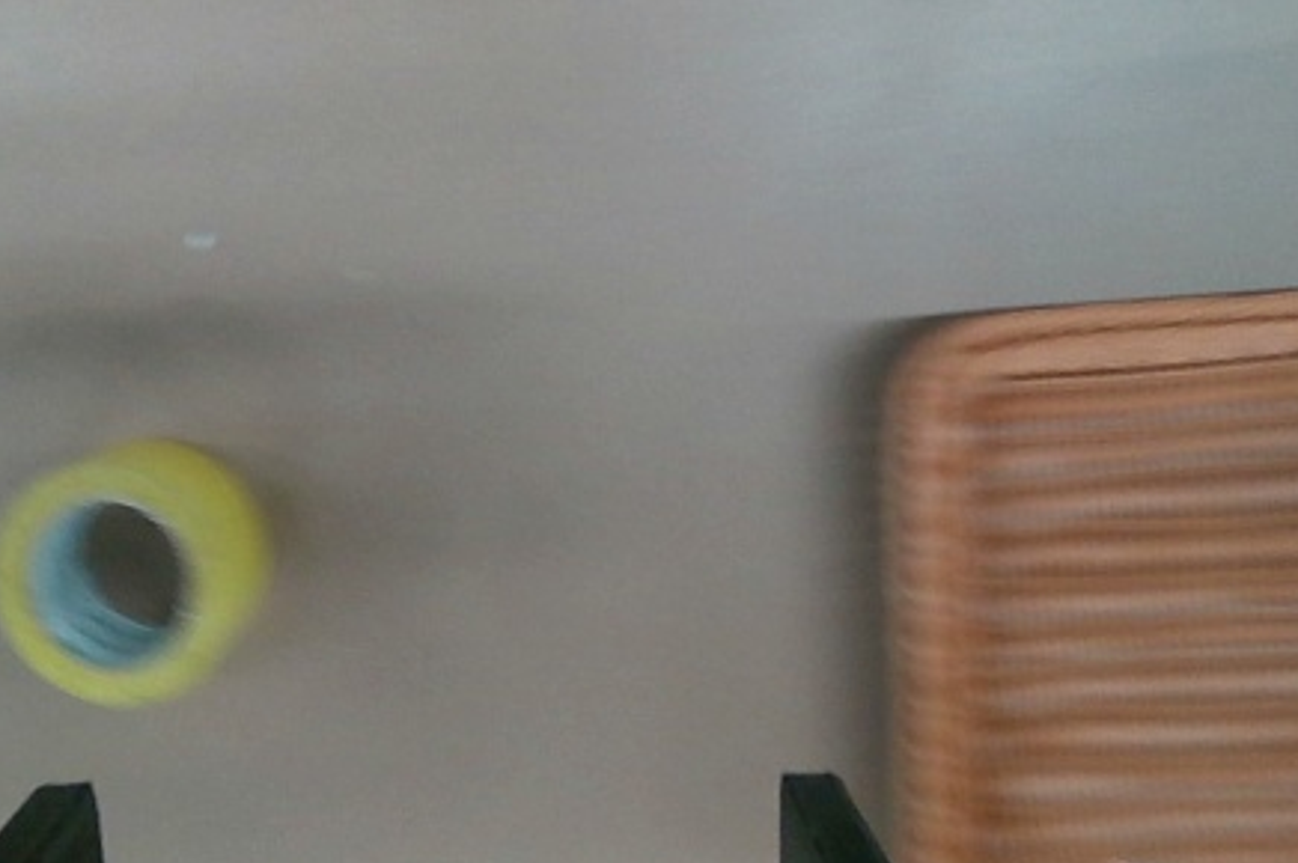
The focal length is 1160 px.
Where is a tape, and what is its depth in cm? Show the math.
Position in the image: (126, 626)
Opposite edges: (0, 629), (263, 524)
Span in the image = √((263 - 0)² + (629 - 524)²) = 283 px
Actual span ≈ 12.0 cm
Depth = focal length · actual span / span in the image = 1160 · 12.0 / 283 = 49.2 cm
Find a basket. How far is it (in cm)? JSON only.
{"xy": [1177, 516], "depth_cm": 48.7}
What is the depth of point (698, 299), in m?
0.493
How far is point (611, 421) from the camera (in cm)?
50.6
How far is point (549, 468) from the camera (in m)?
0.512
